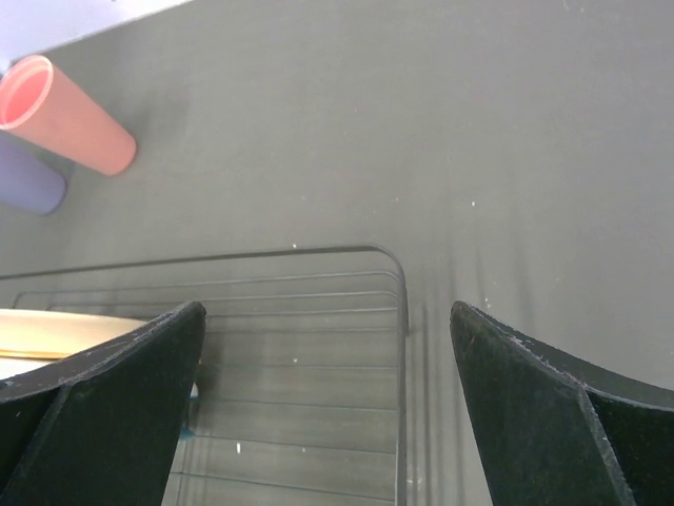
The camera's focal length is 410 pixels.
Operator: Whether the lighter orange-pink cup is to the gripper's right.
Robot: Nope.
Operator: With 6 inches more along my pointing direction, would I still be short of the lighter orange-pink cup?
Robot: Yep.
